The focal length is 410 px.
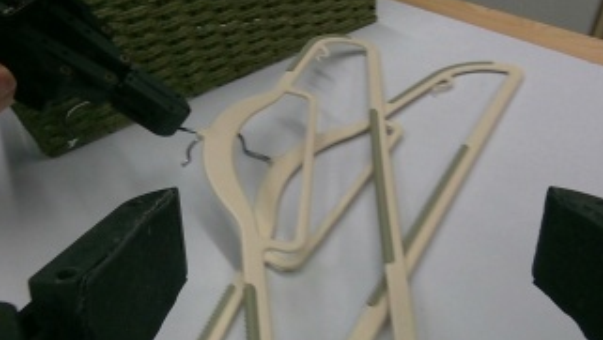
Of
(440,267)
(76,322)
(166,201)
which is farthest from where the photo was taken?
(440,267)

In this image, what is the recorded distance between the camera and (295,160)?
30.5cm

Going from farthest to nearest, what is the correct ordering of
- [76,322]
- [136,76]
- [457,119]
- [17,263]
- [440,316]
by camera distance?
[457,119], [17,263], [136,76], [440,316], [76,322]

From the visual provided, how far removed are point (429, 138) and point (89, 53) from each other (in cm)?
23.4

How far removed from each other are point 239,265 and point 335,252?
0.189ft

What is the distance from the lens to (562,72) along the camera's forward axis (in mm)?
352

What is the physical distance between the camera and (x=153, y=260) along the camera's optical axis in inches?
3.24

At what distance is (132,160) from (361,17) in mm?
293

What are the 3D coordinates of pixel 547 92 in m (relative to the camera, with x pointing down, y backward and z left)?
(-0.065, -0.333, -0.207)

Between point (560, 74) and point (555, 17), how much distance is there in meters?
1.18

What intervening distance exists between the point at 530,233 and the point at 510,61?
0.696 ft

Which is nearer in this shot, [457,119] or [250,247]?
[250,247]

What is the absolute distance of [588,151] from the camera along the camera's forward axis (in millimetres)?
275

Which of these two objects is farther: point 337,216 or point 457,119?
point 457,119

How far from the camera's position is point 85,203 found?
0.30m

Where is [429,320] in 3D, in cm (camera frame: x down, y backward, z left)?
(7.6, -20.1, -6.5)

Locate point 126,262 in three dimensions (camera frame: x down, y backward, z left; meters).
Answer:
(0.016, -0.073, 0.031)

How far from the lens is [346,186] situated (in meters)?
0.28

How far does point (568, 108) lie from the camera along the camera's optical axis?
0.31 m

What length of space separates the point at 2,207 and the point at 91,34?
162 mm

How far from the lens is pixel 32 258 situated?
26.9 cm

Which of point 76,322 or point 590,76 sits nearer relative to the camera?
point 76,322

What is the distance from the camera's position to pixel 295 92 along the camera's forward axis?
1.203ft
